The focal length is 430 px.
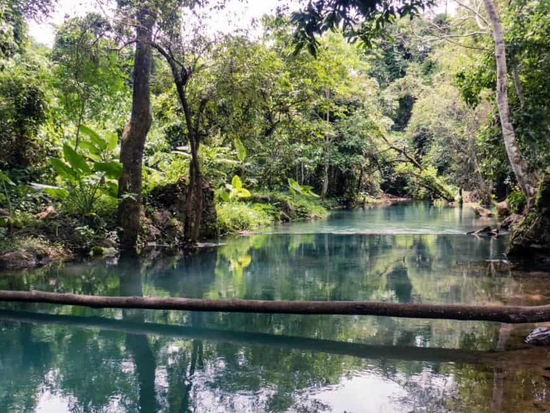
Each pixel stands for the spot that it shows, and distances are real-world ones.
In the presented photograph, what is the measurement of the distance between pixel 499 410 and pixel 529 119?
9.49 m

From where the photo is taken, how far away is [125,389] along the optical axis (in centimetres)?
334

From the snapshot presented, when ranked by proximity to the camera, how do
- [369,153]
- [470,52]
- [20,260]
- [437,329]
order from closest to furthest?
[437,329]
[20,260]
[470,52]
[369,153]

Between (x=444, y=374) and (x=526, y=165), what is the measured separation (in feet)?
26.1

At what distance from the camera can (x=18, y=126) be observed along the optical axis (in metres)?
10.6

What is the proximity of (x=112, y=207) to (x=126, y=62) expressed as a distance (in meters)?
3.68

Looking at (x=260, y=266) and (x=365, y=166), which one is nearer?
(x=260, y=266)

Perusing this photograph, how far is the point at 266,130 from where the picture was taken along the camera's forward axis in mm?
14533

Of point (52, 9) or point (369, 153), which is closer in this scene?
point (52, 9)

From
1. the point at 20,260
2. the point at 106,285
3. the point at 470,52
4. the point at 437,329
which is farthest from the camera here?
the point at 470,52

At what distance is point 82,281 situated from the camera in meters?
6.91

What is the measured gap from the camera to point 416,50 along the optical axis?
114ft

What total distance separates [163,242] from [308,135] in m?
7.07

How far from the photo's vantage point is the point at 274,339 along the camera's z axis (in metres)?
4.34

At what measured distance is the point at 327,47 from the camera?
1219 centimetres

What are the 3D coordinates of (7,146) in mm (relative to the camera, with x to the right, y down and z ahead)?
(-6617, -1485, 10904)

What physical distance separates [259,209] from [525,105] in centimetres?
1054

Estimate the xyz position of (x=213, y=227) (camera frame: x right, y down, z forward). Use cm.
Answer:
(-187, 62, 1320)

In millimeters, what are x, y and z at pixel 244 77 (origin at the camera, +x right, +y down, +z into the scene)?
(-666, -2822, 9448)

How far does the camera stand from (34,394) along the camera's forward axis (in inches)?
129

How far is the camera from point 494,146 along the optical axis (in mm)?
11569

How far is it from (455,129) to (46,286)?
2398 centimetres

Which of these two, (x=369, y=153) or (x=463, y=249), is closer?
(x=463, y=249)
